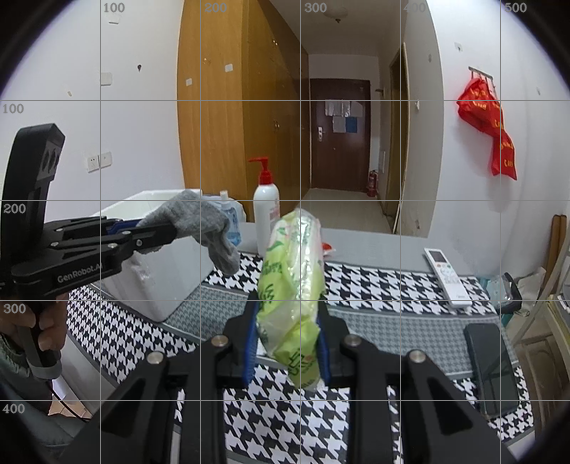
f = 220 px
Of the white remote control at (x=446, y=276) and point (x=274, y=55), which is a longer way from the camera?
point (x=274, y=55)

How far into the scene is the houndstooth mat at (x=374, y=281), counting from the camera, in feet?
1.2 feet

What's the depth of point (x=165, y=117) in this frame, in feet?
4.1 feet

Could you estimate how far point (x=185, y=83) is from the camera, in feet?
4.0 feet

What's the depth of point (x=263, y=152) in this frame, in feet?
5.6 feet

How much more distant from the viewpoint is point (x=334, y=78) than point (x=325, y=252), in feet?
8.0 feet

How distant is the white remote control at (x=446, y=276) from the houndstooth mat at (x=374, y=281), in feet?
0.5 feet

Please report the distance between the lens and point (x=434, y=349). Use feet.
0.7 feet

